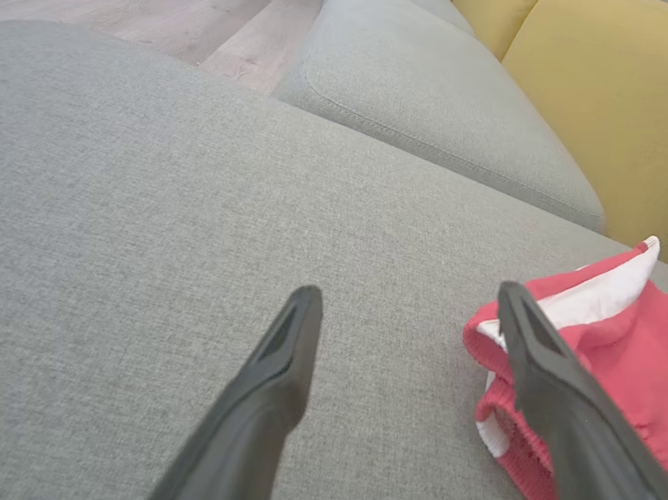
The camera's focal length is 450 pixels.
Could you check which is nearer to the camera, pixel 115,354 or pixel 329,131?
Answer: pixel 115,354
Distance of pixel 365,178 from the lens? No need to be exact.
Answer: 354 mm
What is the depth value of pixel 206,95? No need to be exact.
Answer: 381 mm
